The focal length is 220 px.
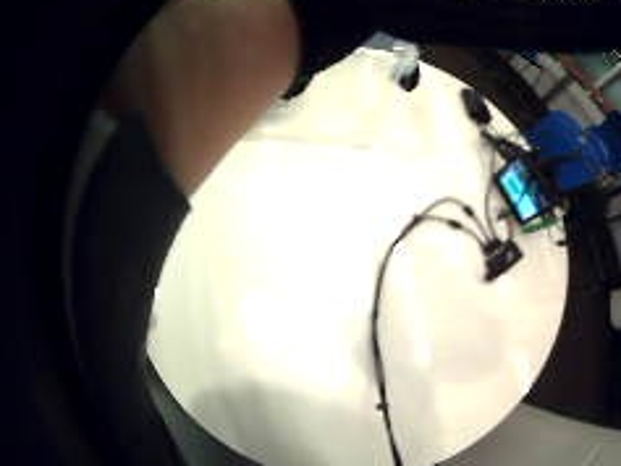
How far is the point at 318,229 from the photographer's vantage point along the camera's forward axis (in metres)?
0.314

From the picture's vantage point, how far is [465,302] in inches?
9.96

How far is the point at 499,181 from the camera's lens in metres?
0.305

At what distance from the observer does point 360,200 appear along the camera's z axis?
32.3 cm

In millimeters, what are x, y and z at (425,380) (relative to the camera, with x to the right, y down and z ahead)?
(138, 211, 222)

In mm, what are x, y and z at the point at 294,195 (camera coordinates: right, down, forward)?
(-26, -57, 334)

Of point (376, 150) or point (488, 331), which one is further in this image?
point (376, 150)

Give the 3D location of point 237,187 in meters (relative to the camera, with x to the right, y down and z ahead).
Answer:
(-0.124, -0.071, 0.343)

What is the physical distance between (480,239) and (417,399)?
0.289 metres

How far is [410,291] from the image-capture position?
27.1 cm

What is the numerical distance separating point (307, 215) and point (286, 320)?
0.488 ft

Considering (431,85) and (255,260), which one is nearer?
(255,260)

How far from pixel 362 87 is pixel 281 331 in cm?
49.9

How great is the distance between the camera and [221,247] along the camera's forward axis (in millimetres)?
318

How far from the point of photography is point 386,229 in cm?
30.5

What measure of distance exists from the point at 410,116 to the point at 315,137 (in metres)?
0.211

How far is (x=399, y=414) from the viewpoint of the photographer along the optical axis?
20.7 centimetres

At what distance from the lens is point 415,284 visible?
0.274 m

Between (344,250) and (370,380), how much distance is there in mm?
187

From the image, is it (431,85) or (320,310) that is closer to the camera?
(320,310)

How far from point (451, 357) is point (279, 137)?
0.462 m
